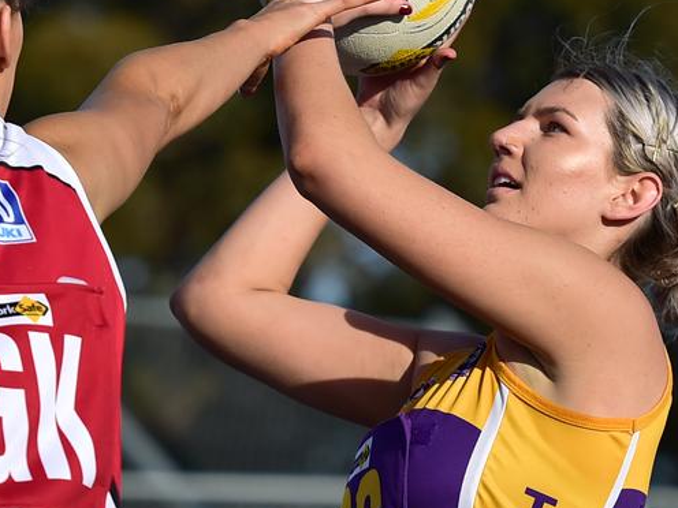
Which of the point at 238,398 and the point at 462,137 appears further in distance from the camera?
the point at 462,137

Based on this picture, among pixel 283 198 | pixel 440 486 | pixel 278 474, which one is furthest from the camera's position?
pixel 278 474

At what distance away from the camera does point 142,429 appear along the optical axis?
22.2 m

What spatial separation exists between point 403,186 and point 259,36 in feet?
1.46

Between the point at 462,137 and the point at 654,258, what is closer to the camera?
the point at 654,258

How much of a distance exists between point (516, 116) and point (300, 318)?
24.5 inches

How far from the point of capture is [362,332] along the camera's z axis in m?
6.79

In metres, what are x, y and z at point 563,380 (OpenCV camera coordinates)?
(0.34, 0.19, 5.81)

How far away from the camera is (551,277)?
18.7ft

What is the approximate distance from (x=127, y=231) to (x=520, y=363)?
31361 mm

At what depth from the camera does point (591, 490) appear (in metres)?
5.80

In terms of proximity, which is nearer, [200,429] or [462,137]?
[200,429]

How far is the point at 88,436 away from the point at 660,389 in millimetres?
1158

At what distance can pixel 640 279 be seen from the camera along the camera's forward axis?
21.4ft

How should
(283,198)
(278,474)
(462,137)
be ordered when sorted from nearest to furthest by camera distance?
(283,198) → (278,474) → (462,137)

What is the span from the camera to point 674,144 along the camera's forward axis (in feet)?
20.6

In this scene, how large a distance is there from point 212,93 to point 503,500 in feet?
2.70

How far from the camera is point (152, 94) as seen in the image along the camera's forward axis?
19.5ft

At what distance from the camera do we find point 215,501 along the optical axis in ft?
61.8

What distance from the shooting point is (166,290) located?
115 feet

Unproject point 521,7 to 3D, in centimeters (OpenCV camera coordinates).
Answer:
(176, -239, 3731)

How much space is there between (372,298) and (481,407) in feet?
94.1

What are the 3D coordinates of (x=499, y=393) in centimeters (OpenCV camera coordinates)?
(25, 21, 590)
